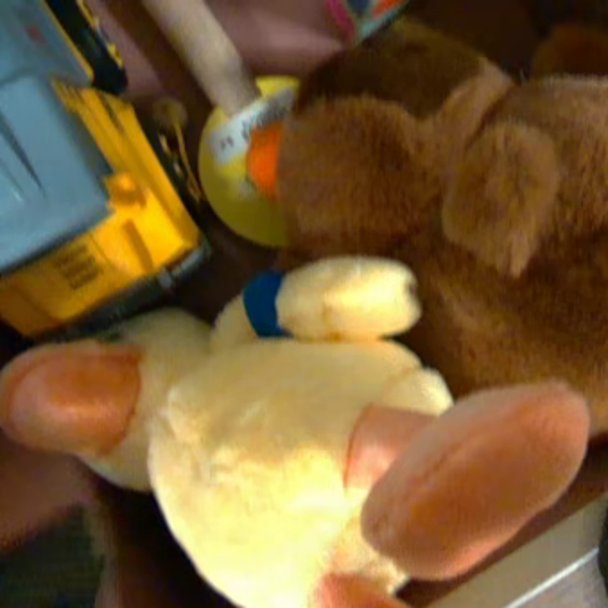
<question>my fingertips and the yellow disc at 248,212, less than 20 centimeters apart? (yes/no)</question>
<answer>yes</answer>
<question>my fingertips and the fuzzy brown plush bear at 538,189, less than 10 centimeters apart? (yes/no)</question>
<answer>yes</answer>
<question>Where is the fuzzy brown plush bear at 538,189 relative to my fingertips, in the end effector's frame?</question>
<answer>3.4 centimeters right, 4.7 centimeters up, 3.7 centimeters forward</answer>
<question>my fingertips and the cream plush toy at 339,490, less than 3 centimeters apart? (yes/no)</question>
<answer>yes</answer>
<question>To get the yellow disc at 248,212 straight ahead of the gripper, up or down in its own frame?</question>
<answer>up</answer>
